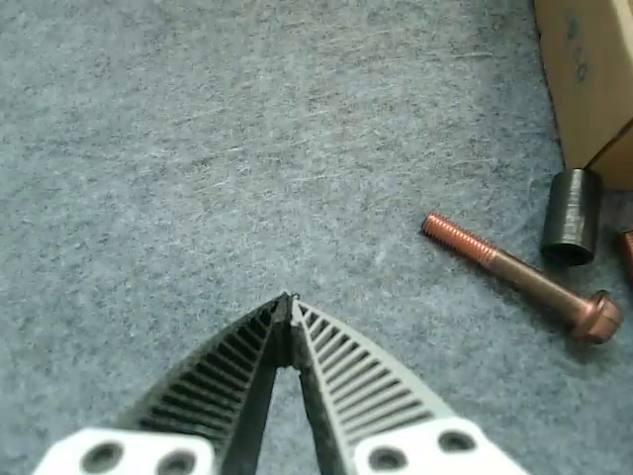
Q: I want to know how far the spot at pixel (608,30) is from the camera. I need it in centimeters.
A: approximately 16.1cm
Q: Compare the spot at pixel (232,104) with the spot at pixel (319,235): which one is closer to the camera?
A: the spot at pixel (319,235)
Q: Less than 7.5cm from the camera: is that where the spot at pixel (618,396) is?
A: no
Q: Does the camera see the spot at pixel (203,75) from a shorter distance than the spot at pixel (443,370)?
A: no
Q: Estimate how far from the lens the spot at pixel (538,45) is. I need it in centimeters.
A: approximately 22.1cm
